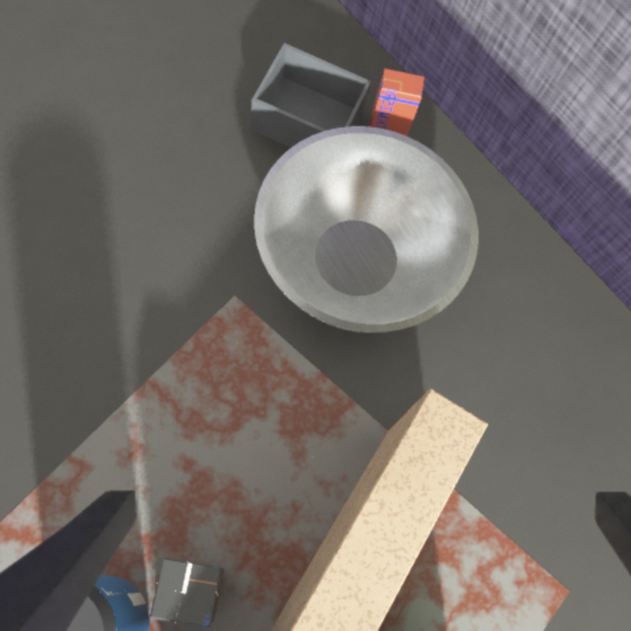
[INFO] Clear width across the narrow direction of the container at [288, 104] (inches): 1.9 inches
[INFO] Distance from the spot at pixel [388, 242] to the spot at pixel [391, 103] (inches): 3.6 inches
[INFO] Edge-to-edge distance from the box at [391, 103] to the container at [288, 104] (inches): 0.3 inches
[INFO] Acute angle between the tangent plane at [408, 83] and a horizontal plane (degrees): 0 degrees
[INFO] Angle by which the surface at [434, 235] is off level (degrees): 51 degrees
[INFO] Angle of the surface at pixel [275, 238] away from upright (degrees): 32 degrees
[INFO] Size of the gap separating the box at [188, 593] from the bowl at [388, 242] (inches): 5.7 inches
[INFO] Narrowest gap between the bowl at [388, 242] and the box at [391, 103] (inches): 0.7 inches
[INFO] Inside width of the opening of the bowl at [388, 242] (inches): 5.1 inches
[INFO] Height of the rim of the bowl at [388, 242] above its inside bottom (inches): 2.0 inches
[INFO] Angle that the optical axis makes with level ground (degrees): 70 degrees
